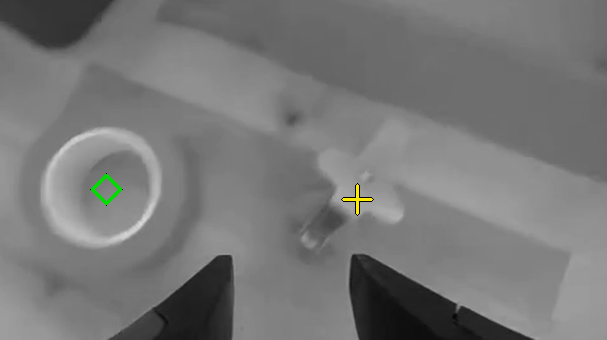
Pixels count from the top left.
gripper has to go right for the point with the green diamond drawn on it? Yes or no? No.
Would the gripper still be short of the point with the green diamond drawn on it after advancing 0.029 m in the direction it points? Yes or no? Yes.
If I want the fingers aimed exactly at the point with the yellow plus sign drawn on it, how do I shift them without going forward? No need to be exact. It needs 0.02 m right and 0.01 m up.
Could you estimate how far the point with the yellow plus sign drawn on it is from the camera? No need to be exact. Close to 0.13 m.
